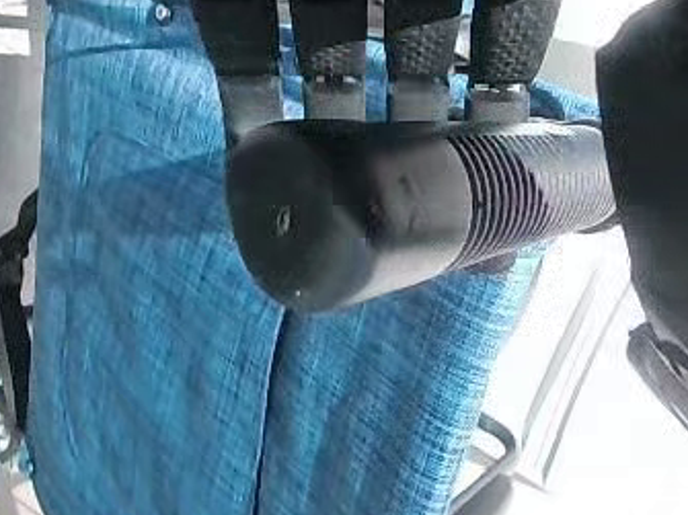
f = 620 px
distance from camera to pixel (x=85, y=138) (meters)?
0.382 m.
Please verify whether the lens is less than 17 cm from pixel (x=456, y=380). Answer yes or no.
No.
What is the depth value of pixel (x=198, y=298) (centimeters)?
33.0 cm.
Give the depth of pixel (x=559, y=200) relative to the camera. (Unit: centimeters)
12.7 cm.
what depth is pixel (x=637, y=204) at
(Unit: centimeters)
7.7 cm.
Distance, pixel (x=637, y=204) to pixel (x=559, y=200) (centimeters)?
5.1 cm.
